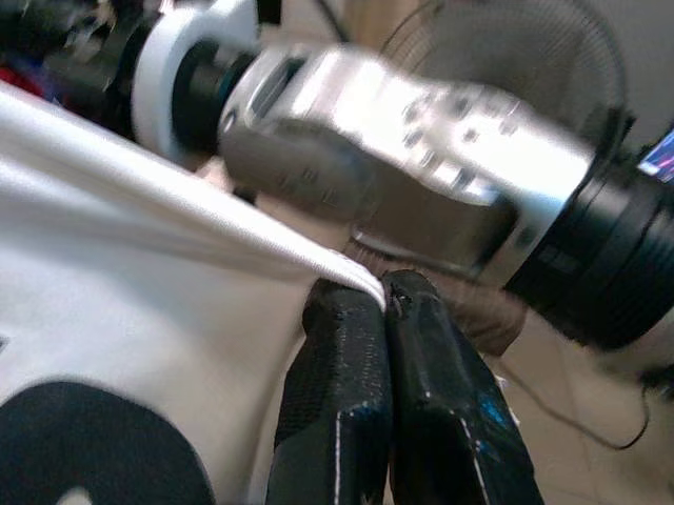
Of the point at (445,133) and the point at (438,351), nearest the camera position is the point at (438,351).
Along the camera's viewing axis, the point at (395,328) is 7.1 cm out.
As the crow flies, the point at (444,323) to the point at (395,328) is 0.8 cm.
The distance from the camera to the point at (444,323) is 7.1 cm.
